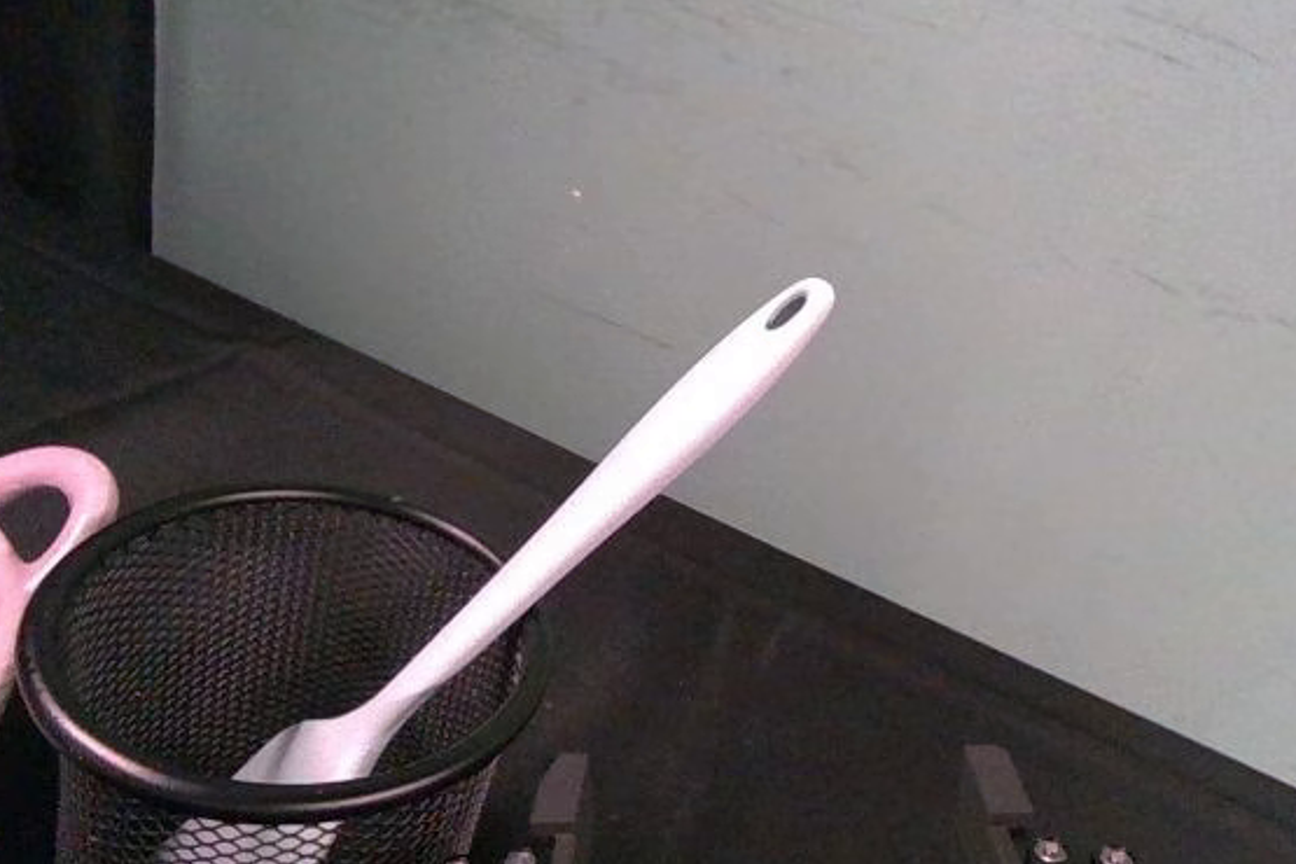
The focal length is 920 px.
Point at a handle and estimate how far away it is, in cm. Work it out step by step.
Position in the image: (743, 367)
Endpoints: (385, 723), (826, 282)
Apparent span = √((826 - 385)² + (723 - 282)²) = 624 px
Actual span ≈ 13.0 cm
Depth = focal length × actual span / apparent span = 920 × 13.0 / 624 = 19.2 cm
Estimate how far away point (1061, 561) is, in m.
0.72
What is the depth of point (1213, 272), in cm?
61.5
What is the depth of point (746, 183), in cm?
68.9
